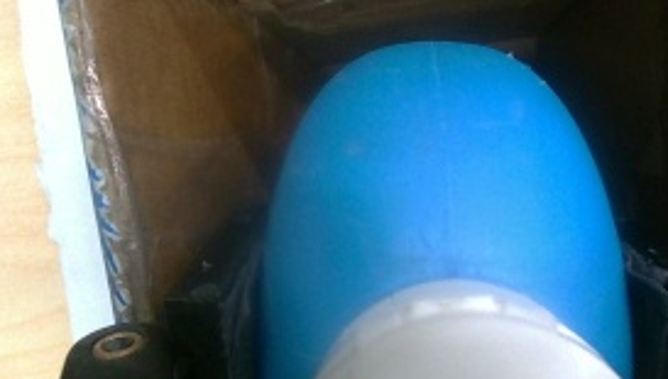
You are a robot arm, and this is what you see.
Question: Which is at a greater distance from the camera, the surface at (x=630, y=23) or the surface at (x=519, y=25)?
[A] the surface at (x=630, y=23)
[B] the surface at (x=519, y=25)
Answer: [B]

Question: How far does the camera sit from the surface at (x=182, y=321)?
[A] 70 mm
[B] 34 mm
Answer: [A]

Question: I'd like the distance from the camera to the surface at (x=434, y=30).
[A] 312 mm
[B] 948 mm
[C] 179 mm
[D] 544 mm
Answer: [C]

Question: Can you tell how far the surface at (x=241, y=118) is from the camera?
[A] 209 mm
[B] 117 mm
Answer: [B]

